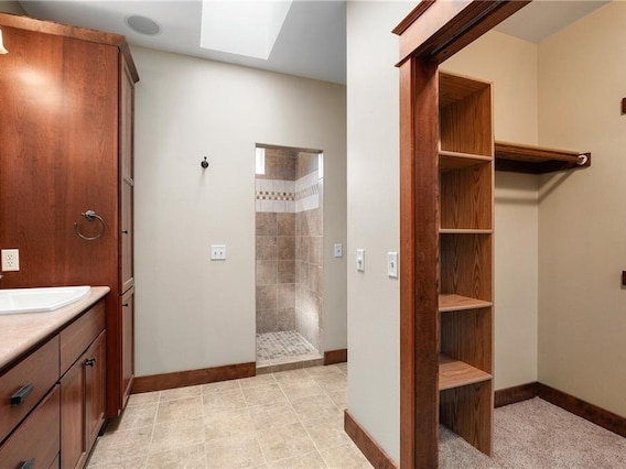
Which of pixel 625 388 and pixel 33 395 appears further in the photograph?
pixel 625 388

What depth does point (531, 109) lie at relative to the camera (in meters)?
2.48

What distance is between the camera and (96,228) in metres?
1.94

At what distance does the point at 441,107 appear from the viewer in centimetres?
200

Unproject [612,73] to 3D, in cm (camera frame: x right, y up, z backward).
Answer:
(195, 105, -207)

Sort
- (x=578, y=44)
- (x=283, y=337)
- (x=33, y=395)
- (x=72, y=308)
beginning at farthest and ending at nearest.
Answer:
(x=283, y=337)
(x=578, y=44)
(x=72, y=308)
(x=33, y=395)

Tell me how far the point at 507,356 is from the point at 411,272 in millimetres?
1587

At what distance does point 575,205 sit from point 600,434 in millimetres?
1494

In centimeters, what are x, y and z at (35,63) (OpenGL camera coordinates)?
(-161, 99, -182)

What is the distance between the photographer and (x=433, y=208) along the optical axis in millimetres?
1392

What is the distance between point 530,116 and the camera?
2477mm

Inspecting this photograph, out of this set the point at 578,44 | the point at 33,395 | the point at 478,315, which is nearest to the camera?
the point at 33,395

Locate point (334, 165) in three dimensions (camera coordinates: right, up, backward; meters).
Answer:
(0.21, 0.69, -3.15)

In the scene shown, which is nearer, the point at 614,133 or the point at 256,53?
the point at 614,133

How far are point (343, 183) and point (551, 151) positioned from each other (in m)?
1.67

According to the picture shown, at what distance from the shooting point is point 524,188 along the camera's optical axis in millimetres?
2438

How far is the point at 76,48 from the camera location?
1.88 m

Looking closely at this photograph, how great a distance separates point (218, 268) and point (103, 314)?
0.98 meters

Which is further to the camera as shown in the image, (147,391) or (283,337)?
(283,337)

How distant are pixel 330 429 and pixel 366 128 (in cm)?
187

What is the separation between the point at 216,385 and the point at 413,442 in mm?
1811

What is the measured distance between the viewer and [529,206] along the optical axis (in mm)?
2464

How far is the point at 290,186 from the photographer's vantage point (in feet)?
13.9
